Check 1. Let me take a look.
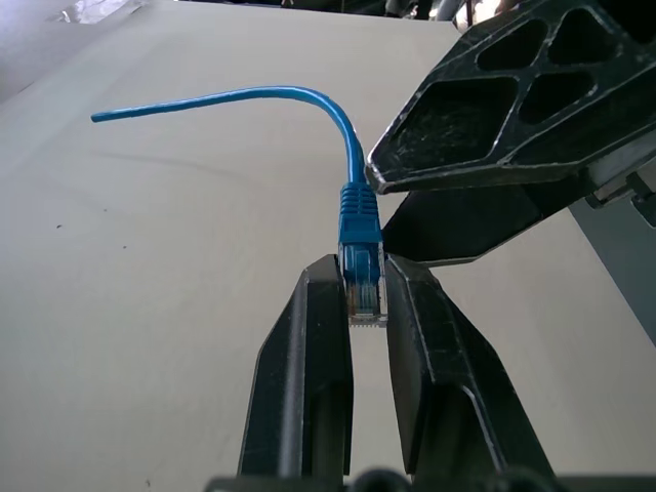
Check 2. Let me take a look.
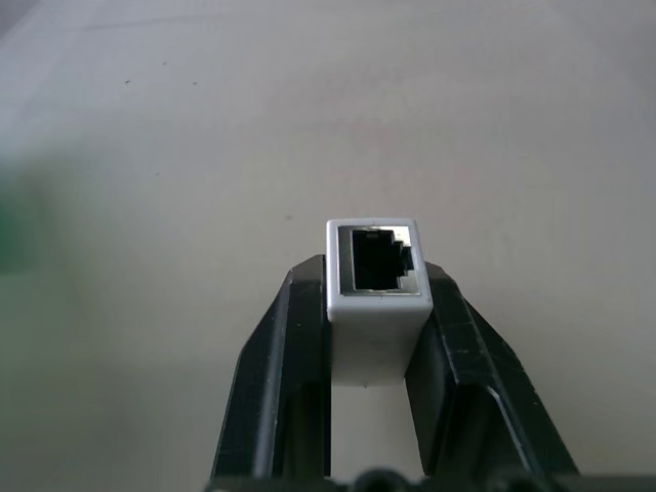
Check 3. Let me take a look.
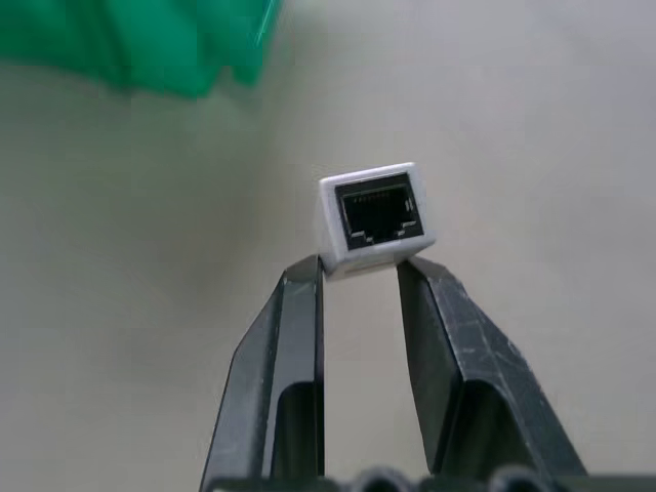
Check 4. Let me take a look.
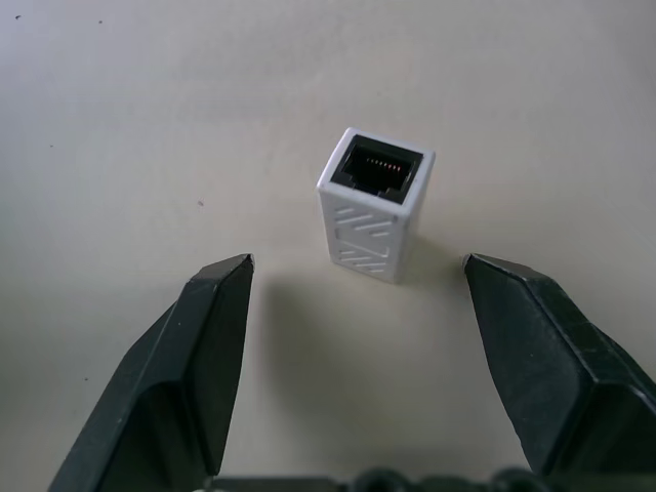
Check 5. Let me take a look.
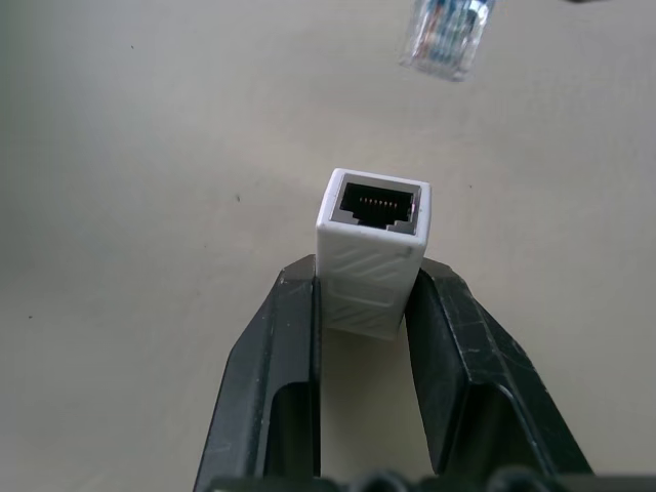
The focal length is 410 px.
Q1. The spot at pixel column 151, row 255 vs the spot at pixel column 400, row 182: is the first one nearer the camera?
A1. no

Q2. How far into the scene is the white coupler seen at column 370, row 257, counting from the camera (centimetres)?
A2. 8

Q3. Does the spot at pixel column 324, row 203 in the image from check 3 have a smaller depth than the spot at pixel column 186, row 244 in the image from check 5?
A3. yes

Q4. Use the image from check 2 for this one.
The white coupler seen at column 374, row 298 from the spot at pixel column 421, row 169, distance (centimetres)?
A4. 9

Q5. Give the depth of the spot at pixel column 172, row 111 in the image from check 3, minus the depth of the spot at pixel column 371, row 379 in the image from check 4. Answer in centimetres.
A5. 7

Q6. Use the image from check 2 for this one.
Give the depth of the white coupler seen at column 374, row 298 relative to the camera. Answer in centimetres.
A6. 7

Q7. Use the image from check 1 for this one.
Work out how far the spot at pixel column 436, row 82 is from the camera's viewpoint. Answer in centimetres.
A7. 8

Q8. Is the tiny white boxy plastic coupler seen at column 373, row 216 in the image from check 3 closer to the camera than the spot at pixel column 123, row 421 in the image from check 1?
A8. yes

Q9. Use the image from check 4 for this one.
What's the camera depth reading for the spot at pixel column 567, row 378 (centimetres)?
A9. 6

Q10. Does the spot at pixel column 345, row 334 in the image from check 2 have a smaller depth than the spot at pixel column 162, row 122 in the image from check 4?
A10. yes

